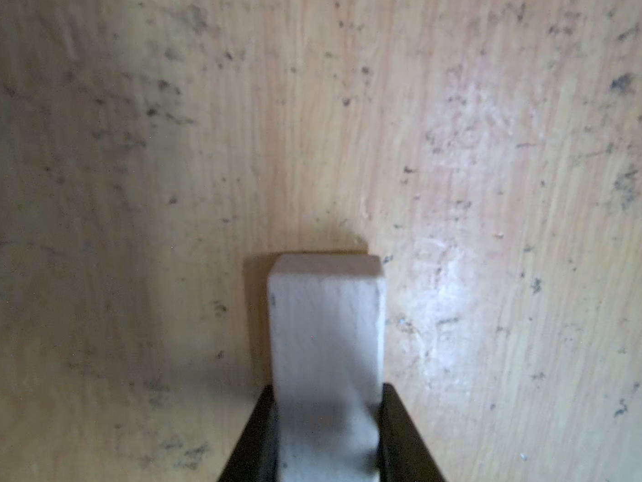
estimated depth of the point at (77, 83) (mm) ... 71
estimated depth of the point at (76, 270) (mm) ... 84
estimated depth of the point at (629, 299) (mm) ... 99
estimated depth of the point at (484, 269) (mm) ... 92
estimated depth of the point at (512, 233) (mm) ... 89
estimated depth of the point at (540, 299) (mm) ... 97
